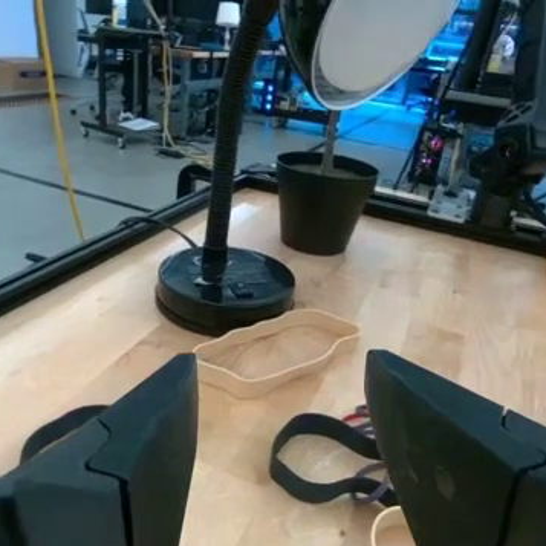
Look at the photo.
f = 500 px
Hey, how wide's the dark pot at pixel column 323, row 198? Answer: 9.5cm
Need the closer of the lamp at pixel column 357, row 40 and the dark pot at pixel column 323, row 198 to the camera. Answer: the lamp
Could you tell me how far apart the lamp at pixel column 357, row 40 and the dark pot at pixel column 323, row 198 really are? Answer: 26.5cm
